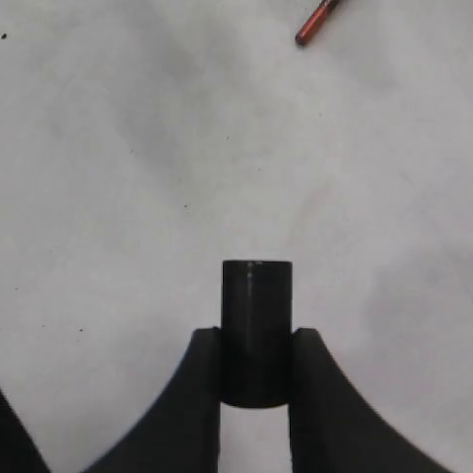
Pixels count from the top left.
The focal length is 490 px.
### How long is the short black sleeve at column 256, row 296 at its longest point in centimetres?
~3.3 centimeters

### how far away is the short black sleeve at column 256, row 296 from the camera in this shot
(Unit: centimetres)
~11.2 centimeters

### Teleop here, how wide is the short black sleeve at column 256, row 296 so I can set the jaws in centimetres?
~1.6 centimeters

